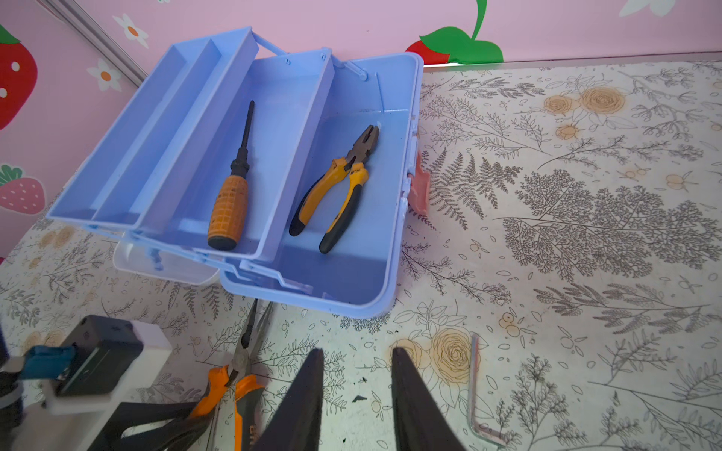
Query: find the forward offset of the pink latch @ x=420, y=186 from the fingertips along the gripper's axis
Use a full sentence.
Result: The approach-axis offset between the TCP and the pink latch @ x=420, y=186 is 19.6 centimeters.
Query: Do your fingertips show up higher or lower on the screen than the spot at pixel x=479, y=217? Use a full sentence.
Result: The fingertips are lower in the image.
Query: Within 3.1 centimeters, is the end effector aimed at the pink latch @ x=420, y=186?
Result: No.
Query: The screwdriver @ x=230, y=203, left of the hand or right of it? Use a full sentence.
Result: To line up with the screwdriver @ x=230, y=203, the gripper must shift left.
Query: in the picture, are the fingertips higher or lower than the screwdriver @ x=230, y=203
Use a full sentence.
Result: The fingertips are lower in the picture.
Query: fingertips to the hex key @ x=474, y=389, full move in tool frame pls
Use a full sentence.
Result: Using the gripper's own axes, the move from the fingertips to the hex key @ x=474, y=389 is 9.5 centimeters to the right, 11.5 centimeters down and 5.9 centimeters forward.
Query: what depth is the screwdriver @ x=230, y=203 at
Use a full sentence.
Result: The distance from the camera to the screwdriver @ x=230, y=203 comes out to 21.4 centimeters.
